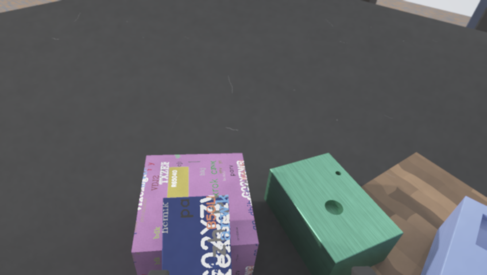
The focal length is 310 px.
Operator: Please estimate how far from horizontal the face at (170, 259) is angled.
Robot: Approx. 33°.
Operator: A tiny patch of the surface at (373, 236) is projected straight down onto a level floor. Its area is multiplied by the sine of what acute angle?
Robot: Approx. 90°.
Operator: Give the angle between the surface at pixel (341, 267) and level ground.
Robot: Approx. 90°.
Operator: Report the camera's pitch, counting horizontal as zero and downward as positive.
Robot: Approx. 39°.
